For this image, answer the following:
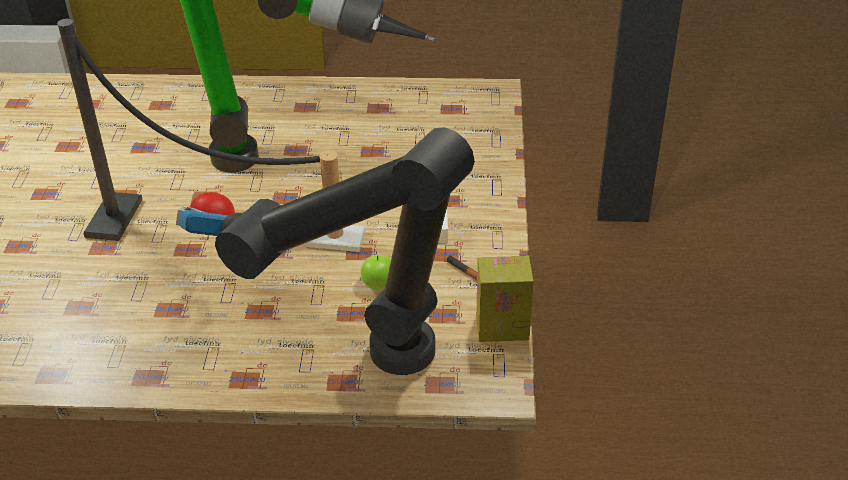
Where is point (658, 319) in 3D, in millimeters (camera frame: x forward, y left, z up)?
(3065, -651, -221)

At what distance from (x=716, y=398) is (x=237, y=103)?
4.941 ft

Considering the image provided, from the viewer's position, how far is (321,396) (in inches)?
66.21

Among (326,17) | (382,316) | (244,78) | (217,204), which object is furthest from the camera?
(244,78)

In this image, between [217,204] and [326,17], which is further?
[326,17]

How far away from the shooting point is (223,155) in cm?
187.2

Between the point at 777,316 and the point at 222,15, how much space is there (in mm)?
2163

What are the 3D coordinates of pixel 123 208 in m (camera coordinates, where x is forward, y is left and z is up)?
(2.012, 0.547, 0.057)

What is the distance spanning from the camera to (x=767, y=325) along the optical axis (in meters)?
3.042

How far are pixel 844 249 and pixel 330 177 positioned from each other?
6.583ft

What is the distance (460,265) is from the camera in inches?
74.35

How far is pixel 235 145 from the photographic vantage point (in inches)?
81.96

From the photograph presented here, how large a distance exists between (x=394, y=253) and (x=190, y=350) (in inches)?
15.92

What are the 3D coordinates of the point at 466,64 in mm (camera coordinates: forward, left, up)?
(4094, -158, 650)

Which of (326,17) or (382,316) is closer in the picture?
(382,316)

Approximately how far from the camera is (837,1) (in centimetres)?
442.4

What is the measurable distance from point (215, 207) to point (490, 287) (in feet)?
1.536

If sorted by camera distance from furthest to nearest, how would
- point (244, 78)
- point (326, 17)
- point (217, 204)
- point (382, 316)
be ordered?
1. point (244, 78)
2. point (326, 17)
3. point (217, 204)
4. point (382, 316)

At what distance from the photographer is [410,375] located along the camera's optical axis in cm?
171.2

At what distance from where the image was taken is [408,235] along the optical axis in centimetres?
153.4

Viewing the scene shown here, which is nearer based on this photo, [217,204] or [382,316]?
[382,316]

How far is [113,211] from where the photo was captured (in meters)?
1.989

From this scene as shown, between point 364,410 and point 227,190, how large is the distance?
0.609m
